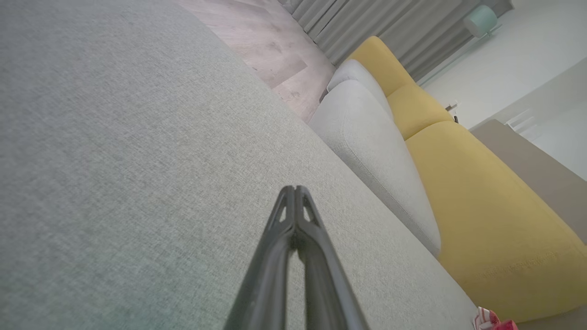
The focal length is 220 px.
what depth is point (88, 285) at
(in inches) Digits only.
3.8
What's the distance between point (88, 285) and point (439, 159), in inches? Digits only.
54.2
Now find how far point (468, 35) is from point (454, 86). (in inches) Digits only.
47.4
which of point (454, 86) and point (201, 269) does the camera see from farther away
point (454, 86)
